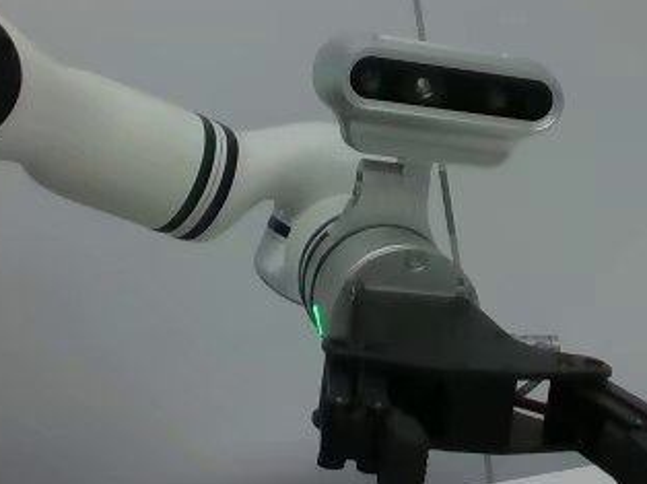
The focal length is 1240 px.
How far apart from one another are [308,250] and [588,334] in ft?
1.222

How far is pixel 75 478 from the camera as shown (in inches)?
34.13

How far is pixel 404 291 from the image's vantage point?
1.612 ft

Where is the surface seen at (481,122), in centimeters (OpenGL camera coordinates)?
(6.2, 4.7, -48.7)

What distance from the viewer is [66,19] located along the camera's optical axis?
2.673 ft

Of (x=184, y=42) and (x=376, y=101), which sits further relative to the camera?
(x=184, y=42)

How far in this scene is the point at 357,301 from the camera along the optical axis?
1.576ft

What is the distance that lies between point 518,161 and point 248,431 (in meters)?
0.260

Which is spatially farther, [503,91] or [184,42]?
[184,42]

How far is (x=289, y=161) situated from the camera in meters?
0.565

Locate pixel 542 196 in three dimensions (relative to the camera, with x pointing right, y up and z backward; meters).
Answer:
(0.149, 0.031, -0.842)

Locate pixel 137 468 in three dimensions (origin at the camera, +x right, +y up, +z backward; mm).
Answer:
(-125, -153, -867)

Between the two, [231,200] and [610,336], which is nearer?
[231,200]

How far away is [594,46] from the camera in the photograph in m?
0.824

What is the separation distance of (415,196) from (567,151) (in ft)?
1.089

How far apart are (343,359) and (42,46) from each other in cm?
45.0

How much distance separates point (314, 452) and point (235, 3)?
309mm

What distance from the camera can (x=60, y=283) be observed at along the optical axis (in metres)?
0.843

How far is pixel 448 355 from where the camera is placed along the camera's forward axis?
17.69 inches

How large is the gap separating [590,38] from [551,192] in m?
0.108

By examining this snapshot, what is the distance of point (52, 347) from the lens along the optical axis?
851 mm
